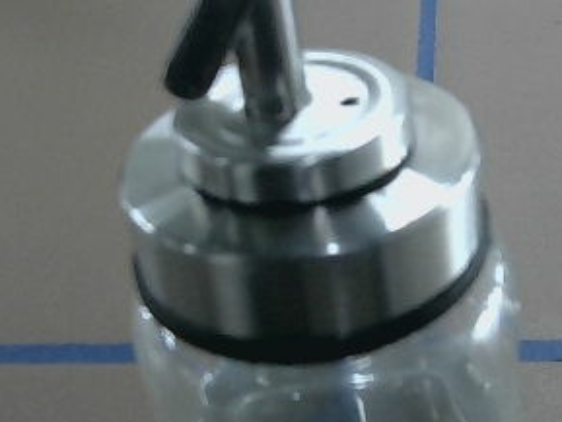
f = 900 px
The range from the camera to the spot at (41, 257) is 395 mm.
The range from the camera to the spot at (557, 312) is 325 mm.
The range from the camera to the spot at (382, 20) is 548 mm.
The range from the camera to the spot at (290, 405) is 129 mm.
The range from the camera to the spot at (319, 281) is 113 mm.
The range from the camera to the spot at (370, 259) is 112 mm.
